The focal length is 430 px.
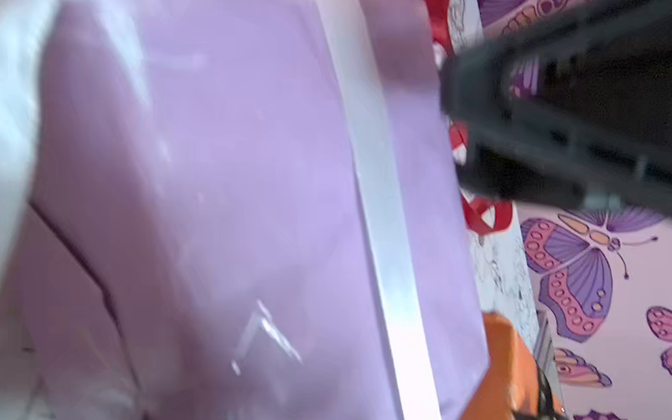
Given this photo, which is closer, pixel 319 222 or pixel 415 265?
pixel 319 222

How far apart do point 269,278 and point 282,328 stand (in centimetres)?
1.1

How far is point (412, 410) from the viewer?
11.9 cm

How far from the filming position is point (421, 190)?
13.2 cm

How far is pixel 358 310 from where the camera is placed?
0.106m

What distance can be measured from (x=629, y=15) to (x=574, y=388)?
0.718m

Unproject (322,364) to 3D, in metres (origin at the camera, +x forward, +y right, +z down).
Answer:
(0.096, -0.004, 0.033)

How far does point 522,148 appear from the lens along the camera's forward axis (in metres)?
0.110

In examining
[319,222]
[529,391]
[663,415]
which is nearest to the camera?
[319,222]

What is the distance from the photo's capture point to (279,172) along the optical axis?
0.089 metres

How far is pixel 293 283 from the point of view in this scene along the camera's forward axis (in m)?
0.091

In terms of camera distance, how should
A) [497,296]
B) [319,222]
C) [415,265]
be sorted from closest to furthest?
[319,222] → [415,265] → [497,296]

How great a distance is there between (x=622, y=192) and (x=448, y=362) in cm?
6.4

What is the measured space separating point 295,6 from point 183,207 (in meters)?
0.050

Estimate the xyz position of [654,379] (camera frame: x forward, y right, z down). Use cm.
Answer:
(62.9, 43.3, 22.0)

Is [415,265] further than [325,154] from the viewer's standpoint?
Yes

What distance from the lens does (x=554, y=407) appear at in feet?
0.823

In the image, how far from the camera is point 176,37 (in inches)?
2.78

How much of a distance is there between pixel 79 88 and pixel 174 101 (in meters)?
0.014

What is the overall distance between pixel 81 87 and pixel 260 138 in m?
0.032

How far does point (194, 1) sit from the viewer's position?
74mm

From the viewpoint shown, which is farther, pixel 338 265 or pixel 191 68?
pixel 338 265

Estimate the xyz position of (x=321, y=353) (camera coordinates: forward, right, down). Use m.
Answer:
(0.097, -0.004, 0.030)
